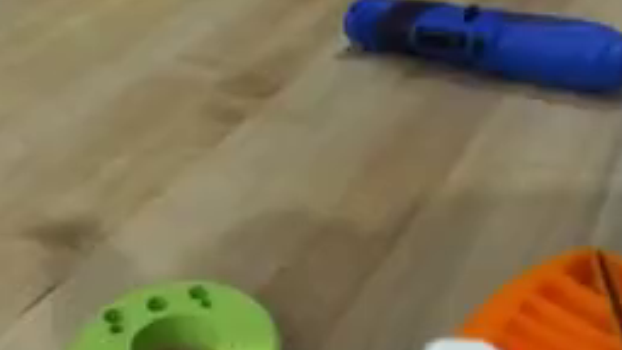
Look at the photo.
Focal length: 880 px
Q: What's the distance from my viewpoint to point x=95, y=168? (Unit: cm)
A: About 52.7 centimeters.
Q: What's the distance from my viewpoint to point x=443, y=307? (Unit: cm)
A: About 42.2 centimeters.
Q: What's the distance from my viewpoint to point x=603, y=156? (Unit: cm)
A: About 53.4 centimeters.
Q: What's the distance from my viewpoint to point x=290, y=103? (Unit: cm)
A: About 59.1 centimeters.
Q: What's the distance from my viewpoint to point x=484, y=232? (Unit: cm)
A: About 47.2 centimeters.
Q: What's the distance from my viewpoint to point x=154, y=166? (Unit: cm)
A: About 52.8 centimeters.
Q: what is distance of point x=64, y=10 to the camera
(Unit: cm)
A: About 71.6 centimeters.
